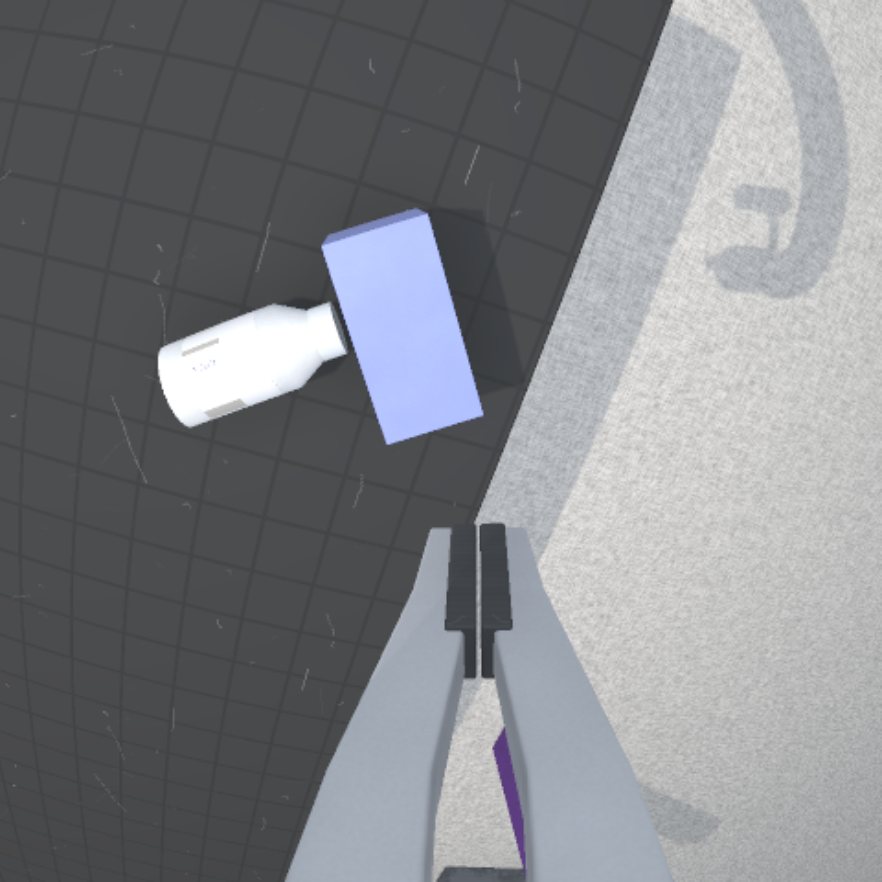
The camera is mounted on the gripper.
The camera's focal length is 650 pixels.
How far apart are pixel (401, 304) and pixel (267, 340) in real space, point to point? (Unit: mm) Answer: 74
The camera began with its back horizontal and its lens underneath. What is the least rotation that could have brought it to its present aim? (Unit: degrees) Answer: 24
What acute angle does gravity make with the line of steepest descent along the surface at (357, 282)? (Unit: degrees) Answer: 90
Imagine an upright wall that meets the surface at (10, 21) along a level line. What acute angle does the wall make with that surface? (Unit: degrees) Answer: 90
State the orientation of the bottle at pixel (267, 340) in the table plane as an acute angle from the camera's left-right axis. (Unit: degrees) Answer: 17
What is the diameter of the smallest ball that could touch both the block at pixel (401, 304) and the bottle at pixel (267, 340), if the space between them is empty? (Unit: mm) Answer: 8
